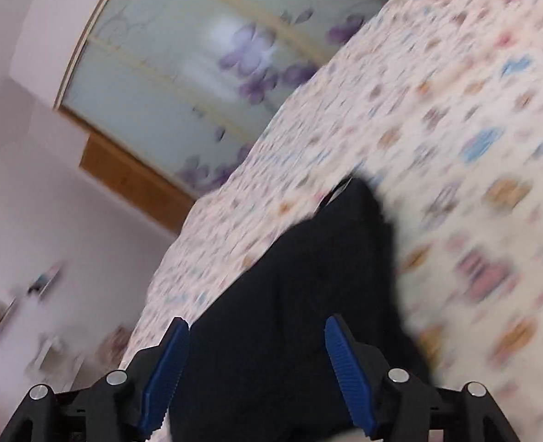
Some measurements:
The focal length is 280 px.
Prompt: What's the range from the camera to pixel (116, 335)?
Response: 205.2 centimeters.

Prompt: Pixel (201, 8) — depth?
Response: 166.3 centimeters.

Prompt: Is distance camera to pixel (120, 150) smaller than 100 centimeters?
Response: Nope.

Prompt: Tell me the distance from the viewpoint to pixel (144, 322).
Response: 86.0 centimeters.

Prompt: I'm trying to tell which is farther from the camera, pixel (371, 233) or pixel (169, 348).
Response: Pixel (371, 233).

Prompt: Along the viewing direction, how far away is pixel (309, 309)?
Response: 21.3 centimeters.

